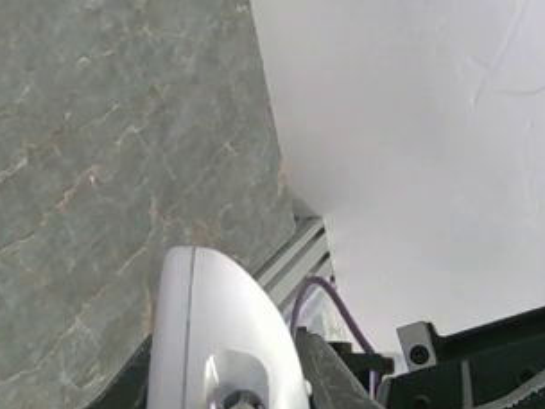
Measured from the camera, point (126, 76) is 22 inches away.
From the viewpoint of this photo, point (115, 153) is 21 inches away.
The estimated depth of point (375, 327) from the camera is 36 inches.
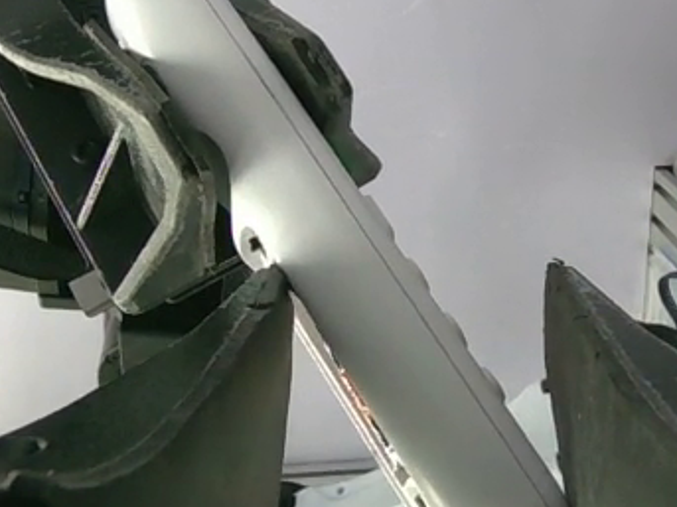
Measured from the camera, point (283, 141) is 6 inches away.
From the viewpoint of this photo, point (70, 265) is 12 inches away.
The estimated depth of point (74, 133) from the camera is 8 inches.
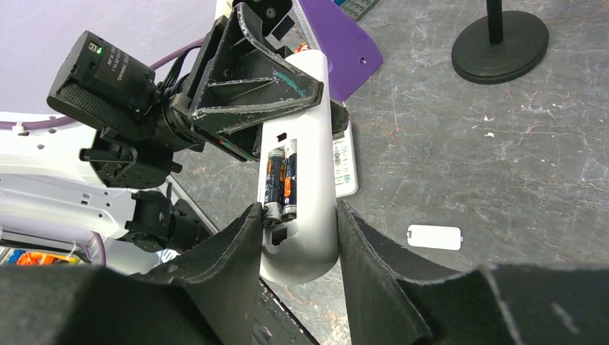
Measured from the camera, point (370, 235) is 4 inches away.
From the viewpoint of this photo, point (69, 37) is 23 inches away.
The estimated depth of point (207, 131) from the camera is 8 inches.
